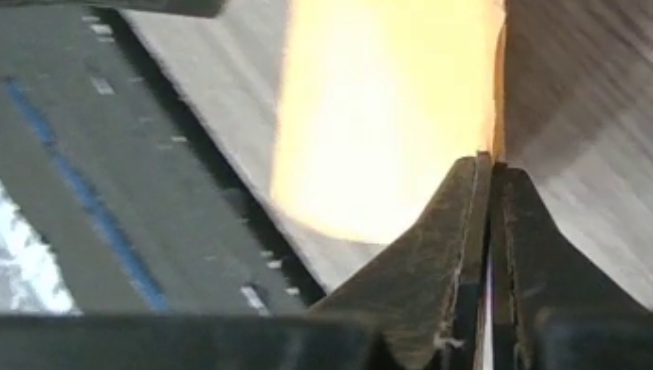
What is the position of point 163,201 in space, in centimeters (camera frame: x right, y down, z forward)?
(-5.3, 0.4, 29.6)

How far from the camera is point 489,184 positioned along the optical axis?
127mm

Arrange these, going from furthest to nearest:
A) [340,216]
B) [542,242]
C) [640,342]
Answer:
[340,216] > [542,242] > [640,342]

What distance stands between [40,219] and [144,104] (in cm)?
8.8

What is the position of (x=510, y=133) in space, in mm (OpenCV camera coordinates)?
(44, -12, 191)

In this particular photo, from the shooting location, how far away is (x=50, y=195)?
1.114 feet

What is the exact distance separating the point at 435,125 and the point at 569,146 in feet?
0.110

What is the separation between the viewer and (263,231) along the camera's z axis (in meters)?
0.266

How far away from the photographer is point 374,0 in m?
0.199

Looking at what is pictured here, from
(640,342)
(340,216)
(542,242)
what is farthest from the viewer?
(340,216)

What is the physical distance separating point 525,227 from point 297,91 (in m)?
0.134

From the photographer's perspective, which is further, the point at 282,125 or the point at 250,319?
the point at 282,125

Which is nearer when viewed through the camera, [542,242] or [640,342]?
[640,342]

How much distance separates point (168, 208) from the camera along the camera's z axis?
294 mm

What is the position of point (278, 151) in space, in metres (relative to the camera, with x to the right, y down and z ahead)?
(-0.013, -0.010, 0.247)

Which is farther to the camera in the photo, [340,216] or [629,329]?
[340,216]

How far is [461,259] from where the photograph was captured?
9.6 cm

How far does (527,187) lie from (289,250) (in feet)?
0.470

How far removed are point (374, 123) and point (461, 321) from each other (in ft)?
0.445

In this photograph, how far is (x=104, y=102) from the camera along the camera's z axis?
30.2cm

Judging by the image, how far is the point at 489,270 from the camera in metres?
0.098

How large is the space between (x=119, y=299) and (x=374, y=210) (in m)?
0.140

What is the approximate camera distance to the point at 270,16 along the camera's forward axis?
0.236 meters
